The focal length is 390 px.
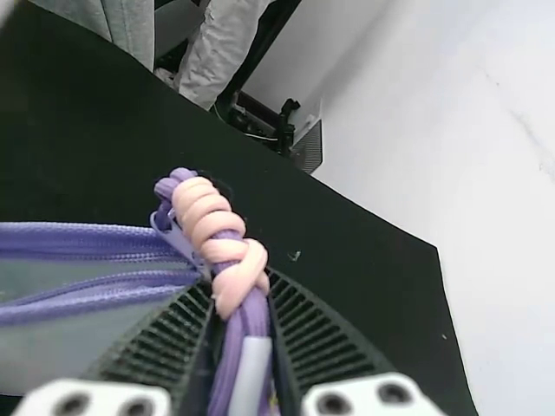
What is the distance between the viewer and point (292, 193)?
0.561m

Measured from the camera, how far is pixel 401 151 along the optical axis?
1045 mm

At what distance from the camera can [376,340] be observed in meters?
0.493

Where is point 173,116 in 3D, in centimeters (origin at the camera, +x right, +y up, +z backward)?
(-12.9, 11.4, -51.5)

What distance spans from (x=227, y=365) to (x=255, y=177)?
441 millimetres

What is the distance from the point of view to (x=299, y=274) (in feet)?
1.567

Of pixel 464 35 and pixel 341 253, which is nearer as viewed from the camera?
pixel 341 253

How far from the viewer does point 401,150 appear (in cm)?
104.7

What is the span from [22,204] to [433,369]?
1.714 feet

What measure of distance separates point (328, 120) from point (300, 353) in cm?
149.2

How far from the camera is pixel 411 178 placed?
96.5 cm

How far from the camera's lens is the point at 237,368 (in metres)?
0.102

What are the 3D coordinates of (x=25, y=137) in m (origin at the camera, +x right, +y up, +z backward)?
(-0.240, 0.065, -0.385)

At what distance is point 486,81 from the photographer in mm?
879

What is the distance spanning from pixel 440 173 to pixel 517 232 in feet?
0.813

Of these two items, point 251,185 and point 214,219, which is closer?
point 214,219

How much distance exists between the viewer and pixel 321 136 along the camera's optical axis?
150.7 cm

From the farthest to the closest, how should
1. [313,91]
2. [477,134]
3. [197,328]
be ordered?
[313,91], [477,134], [197,328]

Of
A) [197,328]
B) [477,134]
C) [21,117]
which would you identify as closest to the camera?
[197,328]

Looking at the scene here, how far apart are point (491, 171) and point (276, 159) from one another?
0.462 metres

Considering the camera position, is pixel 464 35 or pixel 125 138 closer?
pixel 125 138

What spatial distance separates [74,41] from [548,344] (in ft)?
2.523

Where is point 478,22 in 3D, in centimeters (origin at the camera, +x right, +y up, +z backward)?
(51.5, 45.4, -98.2)
